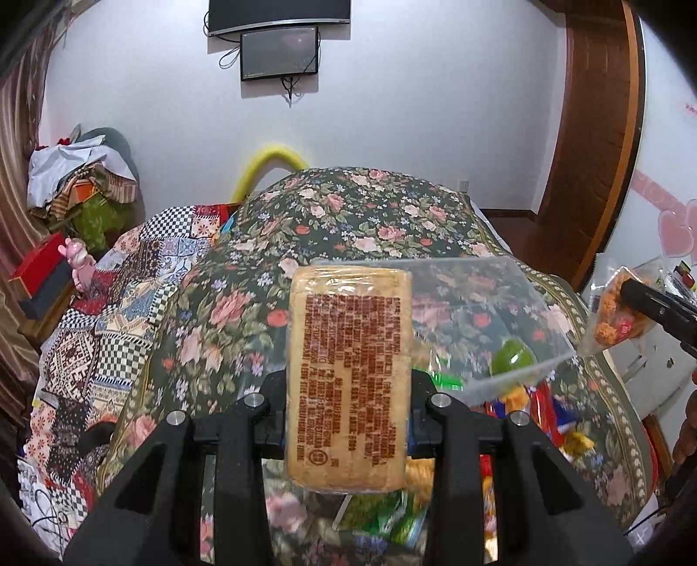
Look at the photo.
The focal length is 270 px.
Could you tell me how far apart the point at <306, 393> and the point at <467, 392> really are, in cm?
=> roughly 15.7 centimeters
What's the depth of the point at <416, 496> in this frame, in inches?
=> roughly 6.0 inches
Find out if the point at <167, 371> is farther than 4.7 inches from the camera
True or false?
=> true
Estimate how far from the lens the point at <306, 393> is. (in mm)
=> roughly 70 millimeters
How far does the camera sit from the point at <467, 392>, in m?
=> roughly 0.177 meters
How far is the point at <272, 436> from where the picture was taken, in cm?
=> roughly 6.6 centimeters
